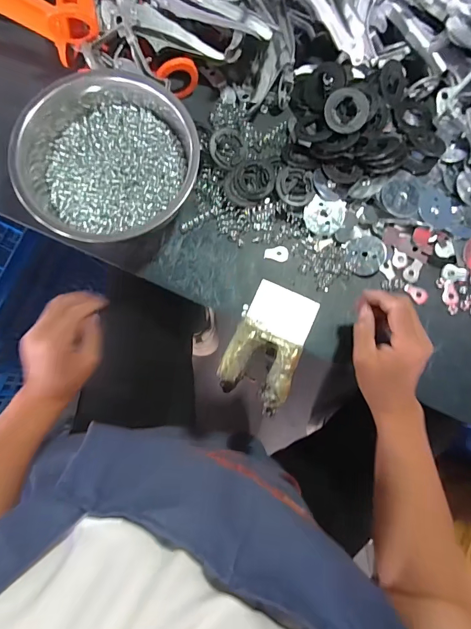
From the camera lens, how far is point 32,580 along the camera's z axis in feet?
0.61

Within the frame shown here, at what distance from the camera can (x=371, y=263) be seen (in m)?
0.44

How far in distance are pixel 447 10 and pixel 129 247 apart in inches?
17.44

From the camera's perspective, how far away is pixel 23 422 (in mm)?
393

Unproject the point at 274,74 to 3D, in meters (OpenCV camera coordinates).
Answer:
(0.047, -0.281, 0.453)

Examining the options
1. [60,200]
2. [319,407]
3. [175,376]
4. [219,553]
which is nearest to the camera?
[219,553]

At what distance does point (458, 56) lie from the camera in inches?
17.98

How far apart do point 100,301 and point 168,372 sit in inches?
6.24

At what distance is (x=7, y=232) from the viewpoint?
0.66m

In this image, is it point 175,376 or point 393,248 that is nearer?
point 393,248

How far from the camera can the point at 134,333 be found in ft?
1.73

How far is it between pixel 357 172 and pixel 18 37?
0.46 metres

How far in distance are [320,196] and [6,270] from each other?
52.9 centimetres

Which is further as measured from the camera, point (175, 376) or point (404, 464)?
point (175, 376)

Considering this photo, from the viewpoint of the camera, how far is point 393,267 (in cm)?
44.4

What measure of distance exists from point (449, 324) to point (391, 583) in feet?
0.95

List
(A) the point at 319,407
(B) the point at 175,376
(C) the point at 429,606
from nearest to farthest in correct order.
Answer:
1. (C) the point at 429,606
2. (B) the point at 175,376
3. (A) the point at 319,407

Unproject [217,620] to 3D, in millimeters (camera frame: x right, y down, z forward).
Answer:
(-10, 178, 207)

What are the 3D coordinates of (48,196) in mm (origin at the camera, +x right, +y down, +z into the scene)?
(-206, -129, 429)

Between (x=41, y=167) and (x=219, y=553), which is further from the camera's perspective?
(x=41, y=167)

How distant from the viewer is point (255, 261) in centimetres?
44.5

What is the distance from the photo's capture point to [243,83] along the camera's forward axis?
19.06 inches

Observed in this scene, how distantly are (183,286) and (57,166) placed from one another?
0.622ft
